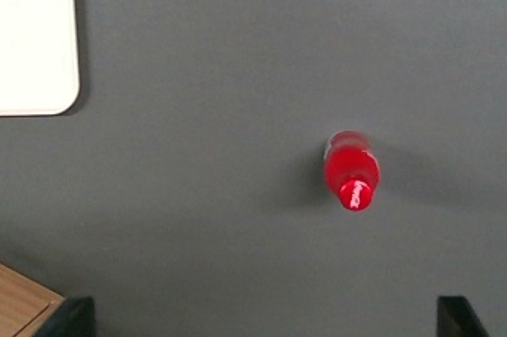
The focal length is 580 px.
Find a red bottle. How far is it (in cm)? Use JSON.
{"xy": [351, 172], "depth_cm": 49.2}
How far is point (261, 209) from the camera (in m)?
0.666
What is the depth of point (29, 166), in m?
0.670
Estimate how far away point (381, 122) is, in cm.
64.9
